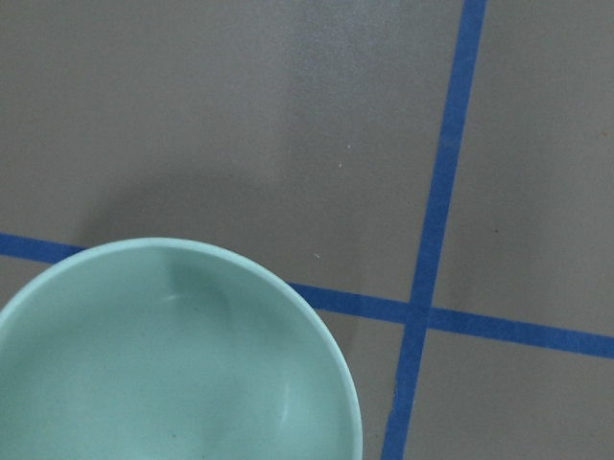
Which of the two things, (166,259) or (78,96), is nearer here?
(166,259)

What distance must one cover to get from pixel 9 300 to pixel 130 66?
12.0 centimetres

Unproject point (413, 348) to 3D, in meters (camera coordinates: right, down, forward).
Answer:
(0.048, 0.054, 0.200)

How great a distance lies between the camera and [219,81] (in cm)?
19.9

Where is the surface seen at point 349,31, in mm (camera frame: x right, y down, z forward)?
(19, -88, 198)

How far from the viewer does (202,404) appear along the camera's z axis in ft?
0.640

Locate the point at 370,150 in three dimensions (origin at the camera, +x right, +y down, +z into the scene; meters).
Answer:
(0.029, -0.035, 0.199)

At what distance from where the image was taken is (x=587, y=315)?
199 millimetres

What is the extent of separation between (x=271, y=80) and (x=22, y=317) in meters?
0.135

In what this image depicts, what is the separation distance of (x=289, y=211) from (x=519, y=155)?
0.348 ft

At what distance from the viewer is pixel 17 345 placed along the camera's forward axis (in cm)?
15.5

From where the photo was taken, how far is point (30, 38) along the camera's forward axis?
0.199 m

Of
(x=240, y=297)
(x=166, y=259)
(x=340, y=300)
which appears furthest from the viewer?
(x=340, y=300)

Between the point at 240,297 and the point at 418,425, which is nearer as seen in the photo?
the point at 240,297

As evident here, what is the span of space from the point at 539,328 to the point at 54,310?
0.657 ft

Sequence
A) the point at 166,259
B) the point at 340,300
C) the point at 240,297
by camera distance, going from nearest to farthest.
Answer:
the point at 166,259 → the point at 240,297 → the point at 340,300

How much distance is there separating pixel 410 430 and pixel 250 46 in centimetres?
18.8

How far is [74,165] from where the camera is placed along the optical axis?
0.200 meters

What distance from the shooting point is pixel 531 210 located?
199 mm

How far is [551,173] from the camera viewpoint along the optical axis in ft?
0.650

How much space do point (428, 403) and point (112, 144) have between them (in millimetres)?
185

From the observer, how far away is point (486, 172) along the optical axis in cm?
19.8
